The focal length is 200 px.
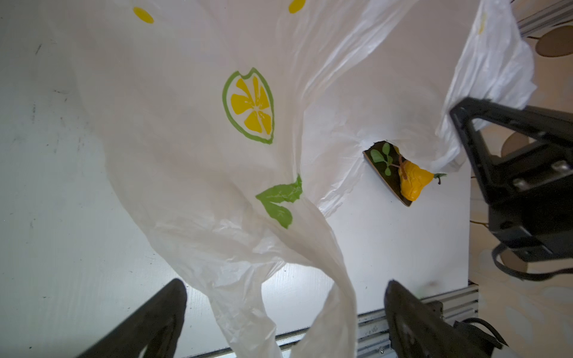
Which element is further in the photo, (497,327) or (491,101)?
(497,327)

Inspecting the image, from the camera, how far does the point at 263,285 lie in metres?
0.331

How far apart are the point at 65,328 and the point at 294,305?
301 millimetres

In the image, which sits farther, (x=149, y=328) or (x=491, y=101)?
(x=491, y=101)

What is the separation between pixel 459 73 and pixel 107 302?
16.36 inches

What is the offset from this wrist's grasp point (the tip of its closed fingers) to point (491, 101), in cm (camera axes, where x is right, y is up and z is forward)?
(14.6, 10.2, 4.6)

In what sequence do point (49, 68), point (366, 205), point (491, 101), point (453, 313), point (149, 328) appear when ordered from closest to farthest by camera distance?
point (149, 328), point (491, 101), point (49, 68), point (366, 205), point (453, 313)

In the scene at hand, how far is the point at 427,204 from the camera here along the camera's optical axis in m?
0.524

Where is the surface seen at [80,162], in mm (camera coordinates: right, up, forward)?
(-246, 19, 237)

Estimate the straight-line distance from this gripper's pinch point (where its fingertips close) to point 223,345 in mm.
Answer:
295

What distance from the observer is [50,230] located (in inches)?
8.88

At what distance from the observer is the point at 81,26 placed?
0.237m

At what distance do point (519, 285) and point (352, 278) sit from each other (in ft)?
1.776

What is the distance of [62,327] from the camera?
0.229 metres

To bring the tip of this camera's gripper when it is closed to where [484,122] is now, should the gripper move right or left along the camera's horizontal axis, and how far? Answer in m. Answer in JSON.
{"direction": "right", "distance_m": 0.146}

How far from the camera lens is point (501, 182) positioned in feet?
0.488

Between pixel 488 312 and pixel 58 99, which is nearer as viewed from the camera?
pixel 58 99

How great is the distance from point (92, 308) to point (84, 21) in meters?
0.322

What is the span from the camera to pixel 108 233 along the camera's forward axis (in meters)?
0.247

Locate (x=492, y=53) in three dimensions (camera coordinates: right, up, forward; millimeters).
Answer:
(135, 77, 130)

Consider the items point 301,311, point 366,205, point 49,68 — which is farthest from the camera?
point 366,205

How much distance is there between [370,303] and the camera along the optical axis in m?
0.431

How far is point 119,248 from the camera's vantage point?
252 mm

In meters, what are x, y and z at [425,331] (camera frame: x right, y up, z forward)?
(0.047, -0.048, 0.067)

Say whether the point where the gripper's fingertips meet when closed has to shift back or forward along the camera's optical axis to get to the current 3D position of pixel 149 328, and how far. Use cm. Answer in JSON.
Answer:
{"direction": "back", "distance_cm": 2.3}

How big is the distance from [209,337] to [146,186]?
22.4cm

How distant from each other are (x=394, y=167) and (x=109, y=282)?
519 millimetres
